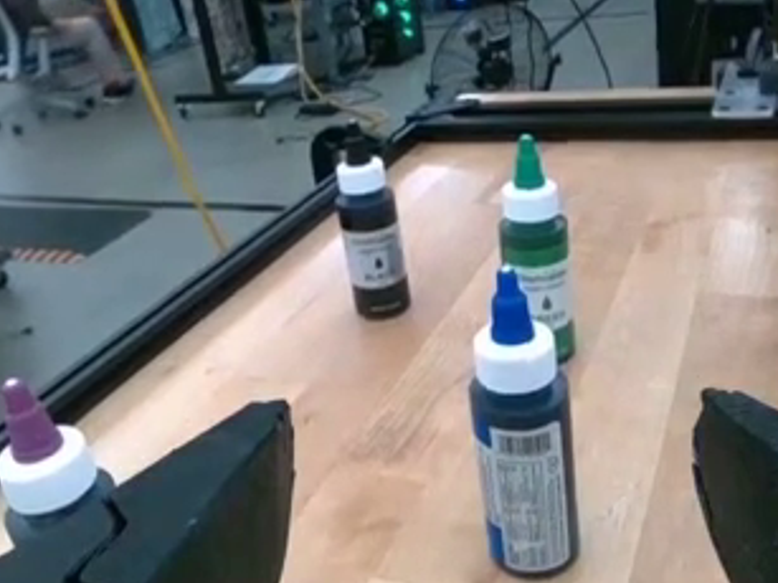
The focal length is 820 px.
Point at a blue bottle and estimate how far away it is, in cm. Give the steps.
Location: (520, 386)
Endpoints: (476, 427), (569, 416)
Size in the image = √((569 − 476)² + (427 − 416)²) = 94 px
Actual size ≈ 3.2 cm
Depth = focal length × actual size / size in the image = 820 × 3.2 / 94 = 27.9 cm
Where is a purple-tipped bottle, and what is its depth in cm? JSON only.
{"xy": [54, 482], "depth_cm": 25.1}
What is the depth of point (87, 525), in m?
0.069
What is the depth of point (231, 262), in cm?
57.9
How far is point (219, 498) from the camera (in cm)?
7.7
